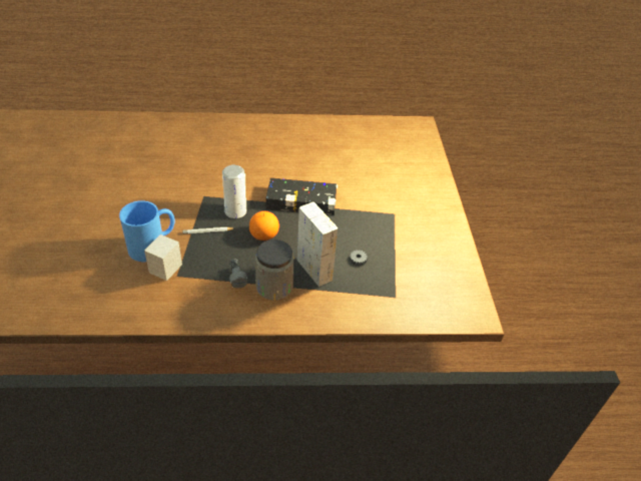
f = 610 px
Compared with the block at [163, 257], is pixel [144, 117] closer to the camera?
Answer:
nope
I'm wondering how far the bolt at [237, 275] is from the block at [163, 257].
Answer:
about 0.16 m
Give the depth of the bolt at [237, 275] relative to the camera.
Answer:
about 1.33 m
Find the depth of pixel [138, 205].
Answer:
about 1.38 m
